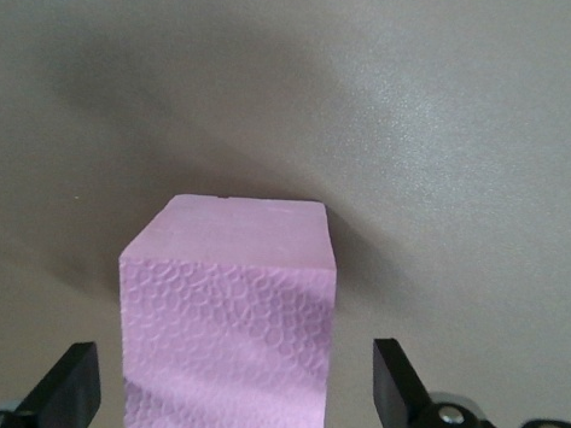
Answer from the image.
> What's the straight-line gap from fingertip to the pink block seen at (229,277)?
51 mm
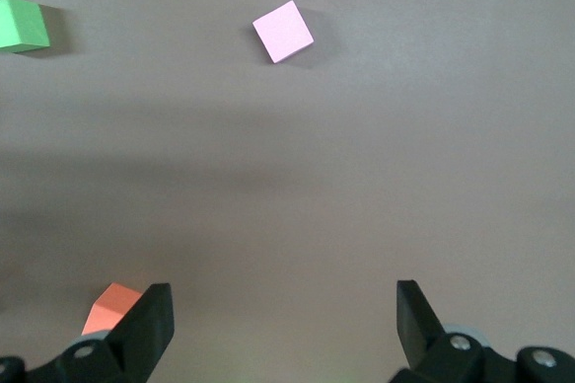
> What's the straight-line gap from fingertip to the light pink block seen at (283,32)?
393 mm
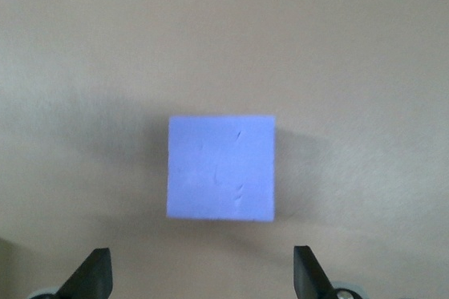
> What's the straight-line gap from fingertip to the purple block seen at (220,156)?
53 mm
